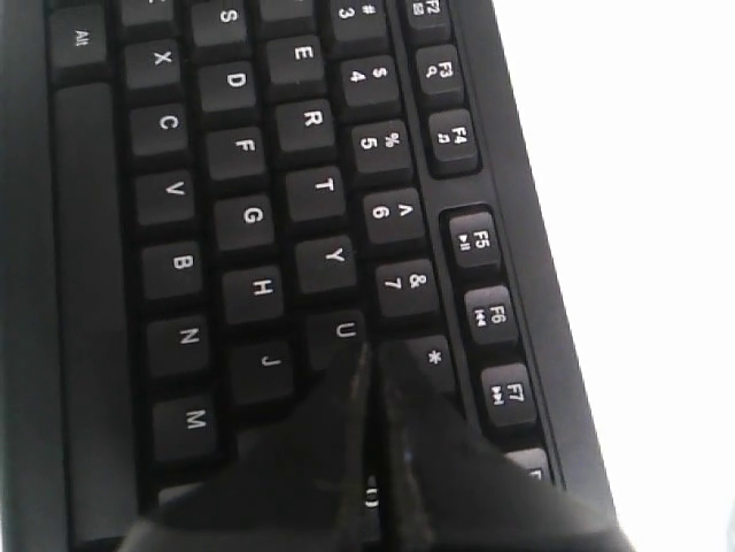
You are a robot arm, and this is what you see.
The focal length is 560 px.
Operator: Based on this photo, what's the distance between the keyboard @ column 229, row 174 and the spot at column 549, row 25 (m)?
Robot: about 0.108 m
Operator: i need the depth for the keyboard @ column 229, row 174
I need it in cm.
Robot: about 14.6 cm
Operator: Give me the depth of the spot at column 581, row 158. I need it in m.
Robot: about 0.167 m
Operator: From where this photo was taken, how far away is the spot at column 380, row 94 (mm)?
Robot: about 151 mm
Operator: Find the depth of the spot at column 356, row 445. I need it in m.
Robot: about 0.075 m
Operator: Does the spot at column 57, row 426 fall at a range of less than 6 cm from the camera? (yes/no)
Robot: no
